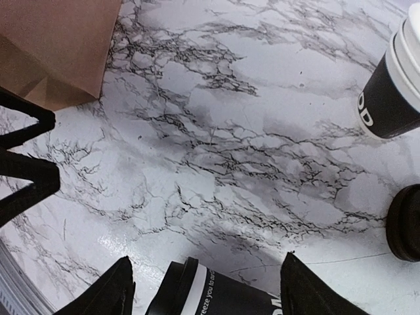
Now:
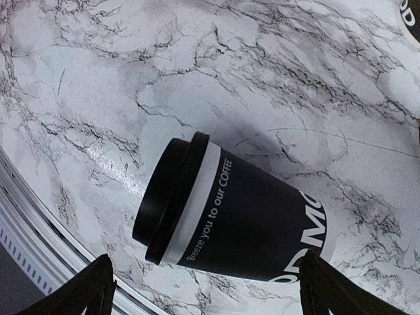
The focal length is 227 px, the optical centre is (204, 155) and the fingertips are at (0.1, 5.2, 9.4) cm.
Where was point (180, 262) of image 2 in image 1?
out of view
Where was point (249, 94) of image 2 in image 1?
[212, 245]
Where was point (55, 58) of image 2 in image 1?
[55, 207]
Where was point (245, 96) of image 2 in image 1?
[209, 247]
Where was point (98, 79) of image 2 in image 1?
[93, 232]
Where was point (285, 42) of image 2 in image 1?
[240, 191]
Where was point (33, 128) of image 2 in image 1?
[49, 263]
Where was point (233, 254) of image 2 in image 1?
out of view
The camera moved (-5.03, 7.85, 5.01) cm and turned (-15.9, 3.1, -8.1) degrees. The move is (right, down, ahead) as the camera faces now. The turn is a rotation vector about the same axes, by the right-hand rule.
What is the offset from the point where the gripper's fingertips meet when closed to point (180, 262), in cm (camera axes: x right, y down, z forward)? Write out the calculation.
Match in image 1: out of view, so can't triangulate
Depth by eye ≈ 10.9 cm
Right of the camera ≈ -1.2 cm
Down from the camera ≈ 5.6 cm
From the fingertips = (right, down, depth) − fingertips = (-1.2, 5.6, 10.9) − (0.1, 5.2, 9.4) = (-1.3, 0.4, 1.5) cm
Would the fingertips close on that exact spot? maybe
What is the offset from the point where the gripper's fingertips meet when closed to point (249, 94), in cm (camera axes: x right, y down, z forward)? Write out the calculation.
Match in image 1: (212, 245)
Lens distortion: too large to triangulate
Depth by eye ≈ 18.3 cm
Right of the camera ≈ 3.8 cm
Down from the camera ≈ -5.2 cm
From the fingertips = (right, down, depth) − fingertips = (3.8, -5.2, 18.3) − (0.1, 5.2, 9.4) = (3.7, -10.4, 8.9) cm
Would the fingertips close on that exact spot? no
